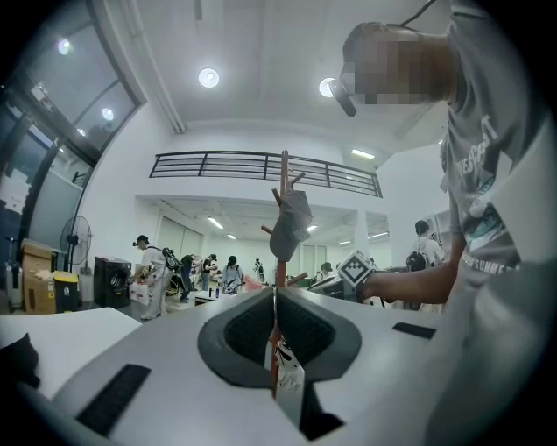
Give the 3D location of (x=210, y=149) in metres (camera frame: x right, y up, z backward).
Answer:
(-1.718, 1.884, -2.889)

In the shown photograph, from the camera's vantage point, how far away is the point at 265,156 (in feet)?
9.540

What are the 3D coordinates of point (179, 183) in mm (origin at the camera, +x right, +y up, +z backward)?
(-2134, 856, -2381)

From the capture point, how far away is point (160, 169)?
251.5 cm

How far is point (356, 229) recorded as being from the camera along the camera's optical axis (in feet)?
8.667

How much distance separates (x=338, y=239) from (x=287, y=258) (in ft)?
18.242

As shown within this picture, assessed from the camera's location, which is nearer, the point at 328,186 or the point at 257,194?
the point at 257,194

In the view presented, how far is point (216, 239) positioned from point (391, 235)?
651.3cm

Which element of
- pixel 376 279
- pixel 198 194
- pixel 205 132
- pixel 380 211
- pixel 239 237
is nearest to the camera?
pixel 376 279

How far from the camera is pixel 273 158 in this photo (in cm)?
293.2

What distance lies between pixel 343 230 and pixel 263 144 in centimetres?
371.9

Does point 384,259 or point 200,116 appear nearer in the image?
point 200,116

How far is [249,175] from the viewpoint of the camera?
2.767m

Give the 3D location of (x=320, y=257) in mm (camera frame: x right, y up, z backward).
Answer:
(2001, -1608, -5969)

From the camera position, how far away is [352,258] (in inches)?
12.03

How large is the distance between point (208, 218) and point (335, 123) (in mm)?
4592

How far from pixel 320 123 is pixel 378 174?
7.066 feet

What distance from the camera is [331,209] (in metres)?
2.748

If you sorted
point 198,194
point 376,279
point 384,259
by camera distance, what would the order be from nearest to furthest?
point 376,279
point 198,194
point 384,259

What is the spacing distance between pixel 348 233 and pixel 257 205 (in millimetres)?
3633

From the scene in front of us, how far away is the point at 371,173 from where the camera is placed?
3.151 m

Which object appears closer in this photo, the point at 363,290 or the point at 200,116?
the point at 363,290

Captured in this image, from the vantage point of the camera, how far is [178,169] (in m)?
2.582
